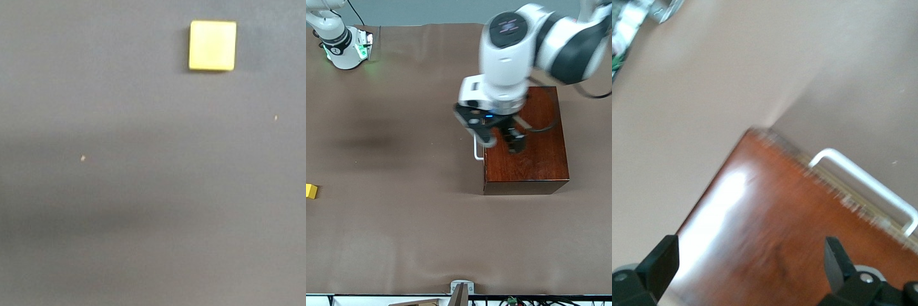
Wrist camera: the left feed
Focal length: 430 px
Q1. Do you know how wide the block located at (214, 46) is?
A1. 5.2 centimetres, roughly.

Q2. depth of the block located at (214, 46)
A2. About 48.0 centimetres.

